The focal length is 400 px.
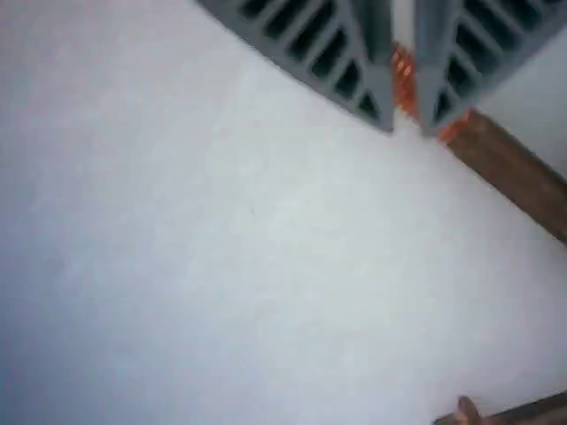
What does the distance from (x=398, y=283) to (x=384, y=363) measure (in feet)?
0.101

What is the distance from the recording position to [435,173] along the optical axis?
17.6cm

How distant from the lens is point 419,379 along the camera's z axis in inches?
5.99

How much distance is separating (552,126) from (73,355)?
0.226 metres

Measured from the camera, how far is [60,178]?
0.182 m

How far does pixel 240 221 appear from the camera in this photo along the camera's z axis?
17.3 cm

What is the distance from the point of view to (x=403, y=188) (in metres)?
0.174

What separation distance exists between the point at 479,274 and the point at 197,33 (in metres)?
0.172

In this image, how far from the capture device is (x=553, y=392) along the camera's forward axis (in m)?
0.148

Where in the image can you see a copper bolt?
(405, 73)

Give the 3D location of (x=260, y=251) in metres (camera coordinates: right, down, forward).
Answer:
(-0.006, 0.018, 0.169)

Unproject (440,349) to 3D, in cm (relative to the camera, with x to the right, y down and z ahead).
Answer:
(6.4, 5.4, 15.5)

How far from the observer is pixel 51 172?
184mm

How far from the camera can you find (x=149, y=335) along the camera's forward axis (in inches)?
6.33

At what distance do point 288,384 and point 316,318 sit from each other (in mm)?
27
